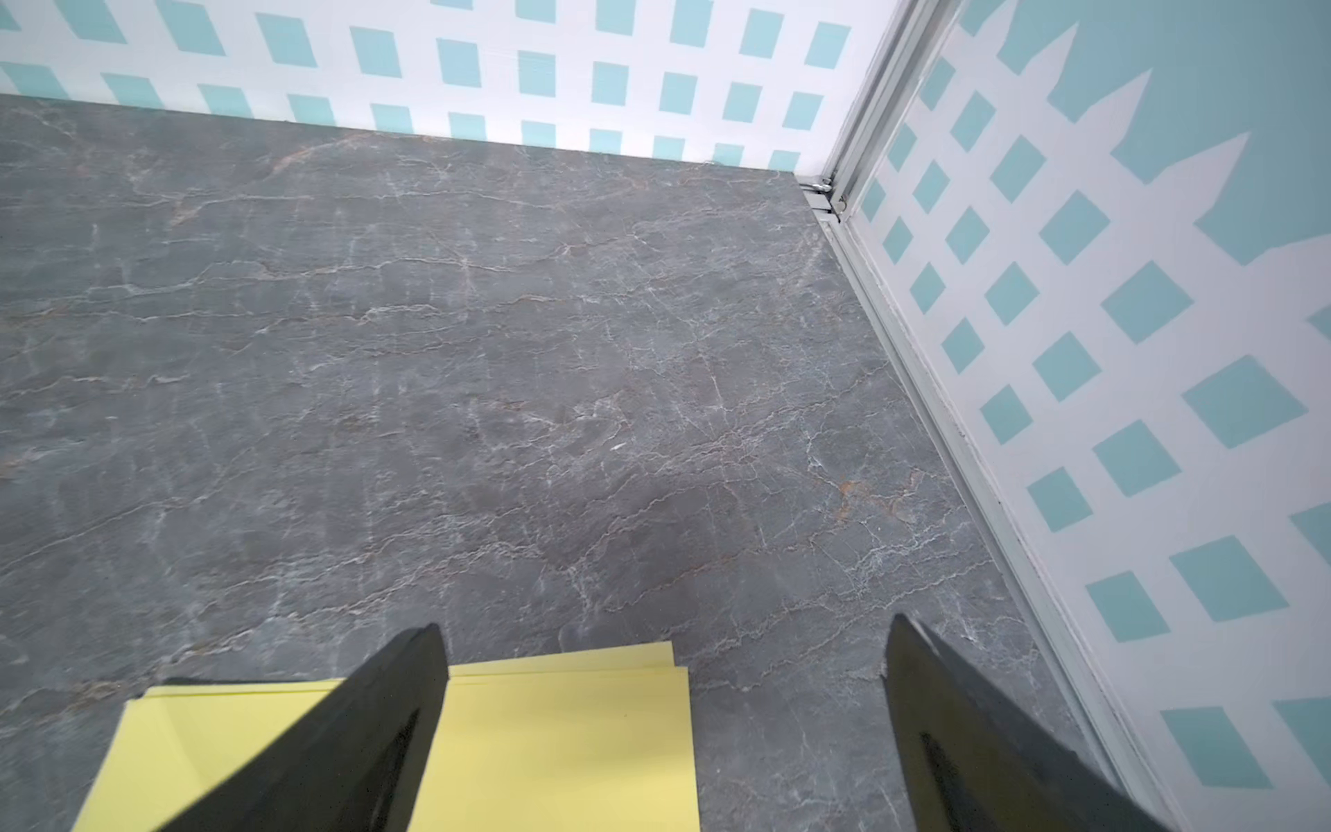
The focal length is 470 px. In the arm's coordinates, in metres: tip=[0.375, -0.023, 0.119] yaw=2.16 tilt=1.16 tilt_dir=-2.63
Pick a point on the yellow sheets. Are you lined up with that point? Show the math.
Yellow sheets: at (561, 741)
Where the gripper would land if lowered vertically: (610, 735)
Offset right in the image ≈ -0.017 m
Offset up in the image ≈ -0.003 m
Image right, in the arm's axes = (cos(yaw), sin(yaw)) = (cos(2.16), sin(2.16)) = (-0.556, 0.831)
Image up, in the arm's axes = (-sin(yaw), cos(yaw)) = (-0.831, -0.556)
Move = offset right × image right + offset up × image up = -0.017 × (-0.556, 0.831) + (-0.003) × (-0.831, -0.556) = (0.012, -0.012) m
Goal = tip + move = (0.375, -0.023) + (0.012, -0.012) = (0.387, -0.035) m
Distance to move = √(0.012² + (-0.012)²) = 0.017 m
Lined up (within 0.02 m)? 0.017 < 0.02, so yes
